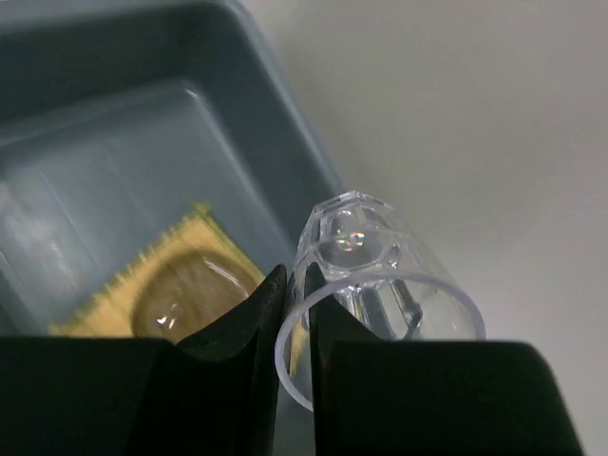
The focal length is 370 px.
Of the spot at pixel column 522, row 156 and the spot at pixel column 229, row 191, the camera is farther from the spot at pixel column 229, row 191.
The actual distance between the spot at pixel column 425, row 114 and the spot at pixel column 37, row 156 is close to 42.5 cm.
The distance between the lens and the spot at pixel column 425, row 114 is 38.8 cm.
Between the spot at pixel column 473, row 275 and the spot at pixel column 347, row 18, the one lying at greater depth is the spot at pixel column 473, row 275.
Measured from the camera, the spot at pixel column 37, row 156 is 40.9 cm away.
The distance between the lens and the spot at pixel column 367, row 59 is 40.1 cm.
